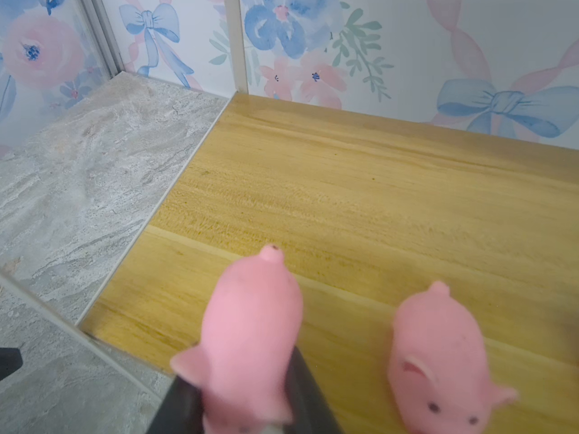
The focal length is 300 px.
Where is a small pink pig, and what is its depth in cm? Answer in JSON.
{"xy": [235, 364], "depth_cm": 7.8}
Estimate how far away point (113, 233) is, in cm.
38.0
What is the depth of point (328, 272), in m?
0.152
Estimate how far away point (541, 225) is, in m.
0.161
